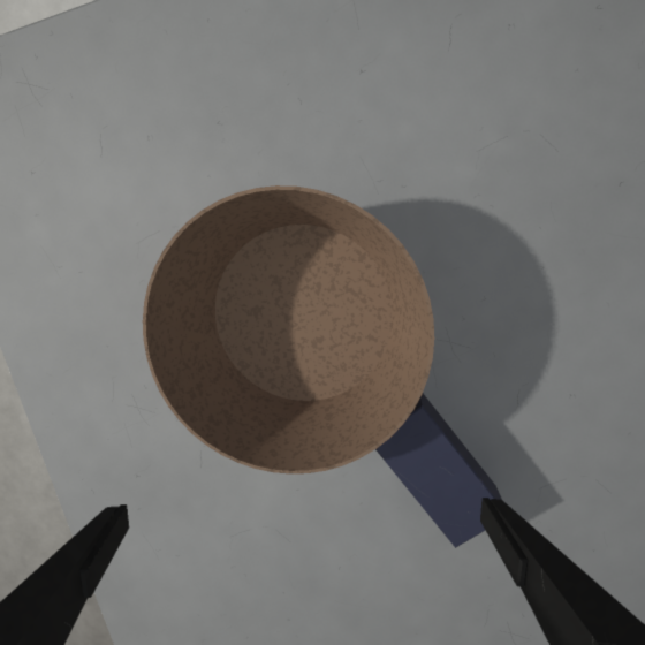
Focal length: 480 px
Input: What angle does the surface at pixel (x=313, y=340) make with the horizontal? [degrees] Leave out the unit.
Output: 0
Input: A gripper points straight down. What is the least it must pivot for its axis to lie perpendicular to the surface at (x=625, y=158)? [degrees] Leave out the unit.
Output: 0
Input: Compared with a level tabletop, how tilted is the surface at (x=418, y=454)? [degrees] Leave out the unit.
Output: 0
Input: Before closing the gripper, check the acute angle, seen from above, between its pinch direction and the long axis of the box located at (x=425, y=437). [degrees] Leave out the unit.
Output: 51
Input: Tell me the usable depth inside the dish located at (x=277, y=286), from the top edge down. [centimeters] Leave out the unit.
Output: 5.6
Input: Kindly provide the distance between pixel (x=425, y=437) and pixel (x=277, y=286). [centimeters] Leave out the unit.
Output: 11.8
